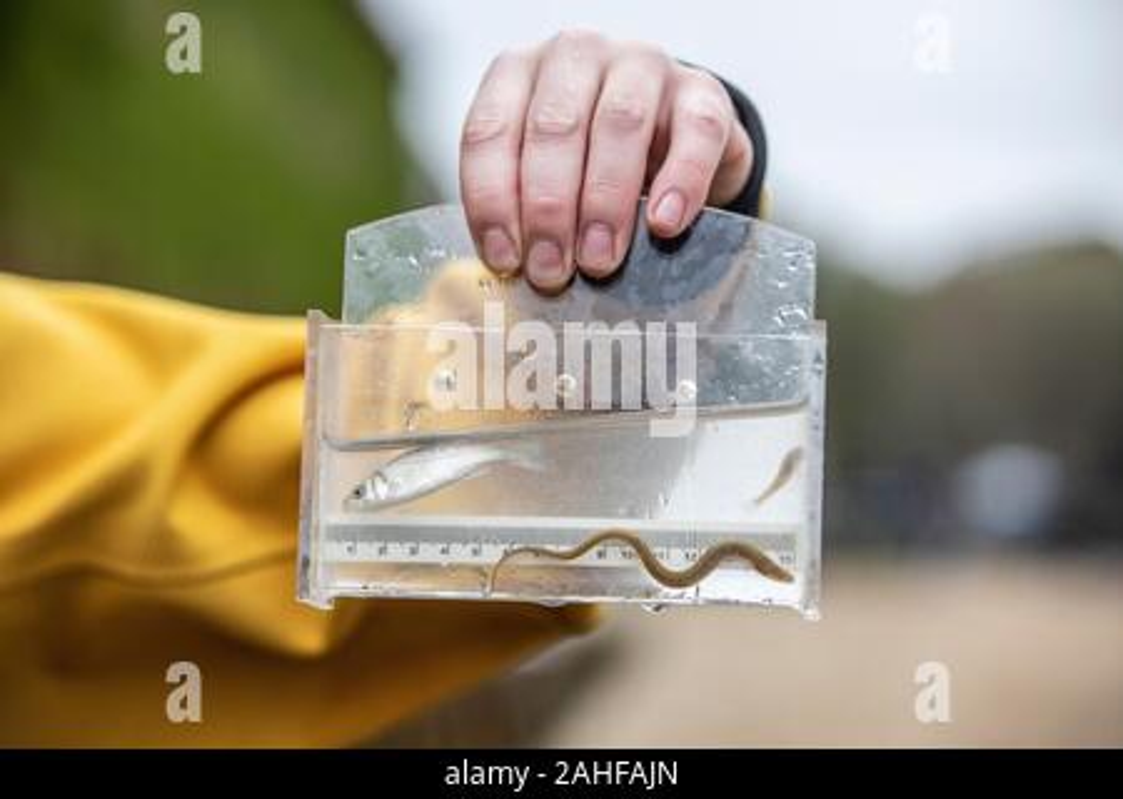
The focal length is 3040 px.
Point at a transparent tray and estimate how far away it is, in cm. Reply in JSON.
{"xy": [567, 423], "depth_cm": 96.2}
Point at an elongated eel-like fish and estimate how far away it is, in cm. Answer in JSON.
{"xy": [655, 563], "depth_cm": 94.8}
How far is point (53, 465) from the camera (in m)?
1.080
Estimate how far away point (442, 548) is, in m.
0.949
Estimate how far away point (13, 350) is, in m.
1.072
